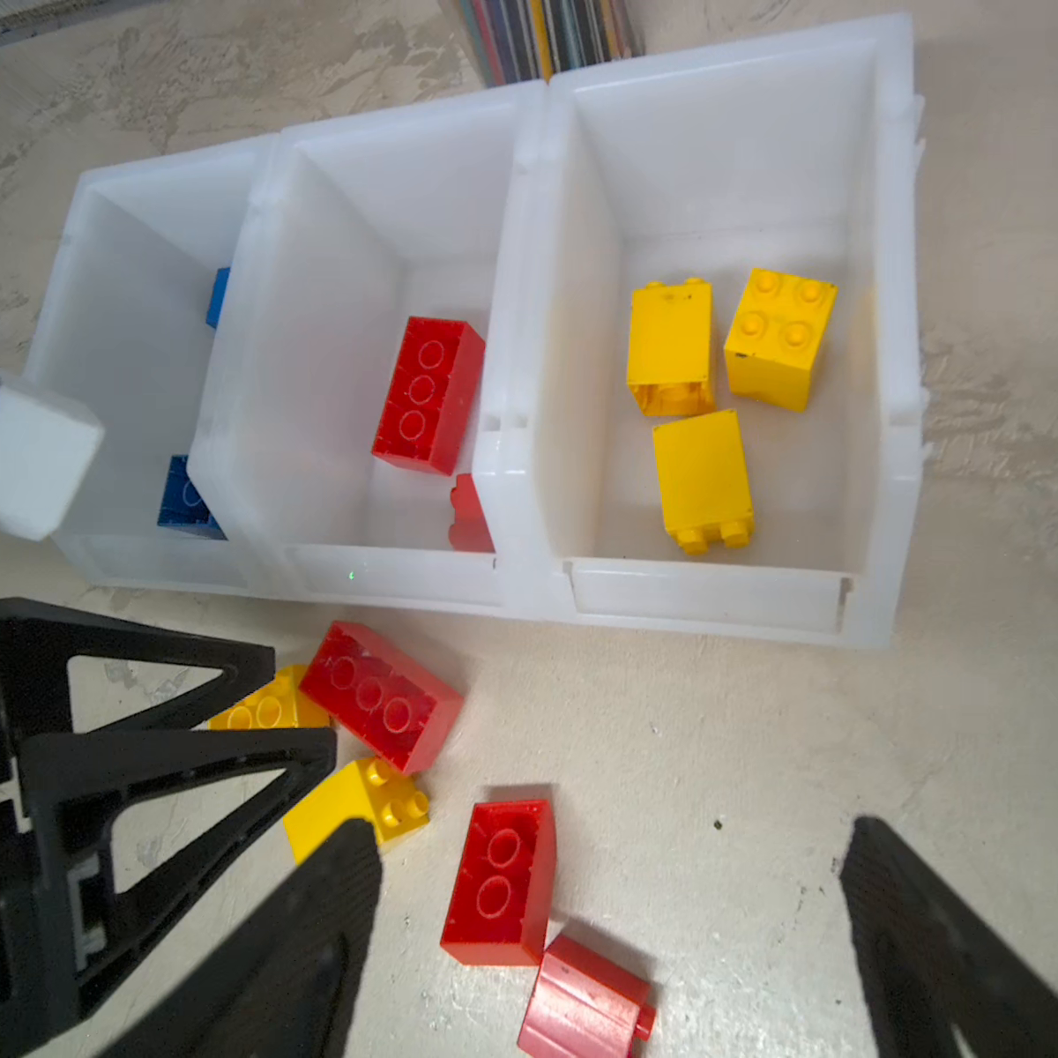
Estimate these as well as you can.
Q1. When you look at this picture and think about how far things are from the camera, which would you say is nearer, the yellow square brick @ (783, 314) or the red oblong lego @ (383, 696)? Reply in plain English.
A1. Of the two, the yellow square brick @ (783, 314) and the red oblong lego @ (383, 696), the one nearest the camera is the yellow square brick.

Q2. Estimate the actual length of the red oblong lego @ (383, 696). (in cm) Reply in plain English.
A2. In the real world, the longest dimension of the red oblong lego @ (383, 696) is about 7 centimeters.

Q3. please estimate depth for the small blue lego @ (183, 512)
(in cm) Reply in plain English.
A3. From where the picture was taken, the small blue lego @ (183, 512) is about 27 centimeters away.

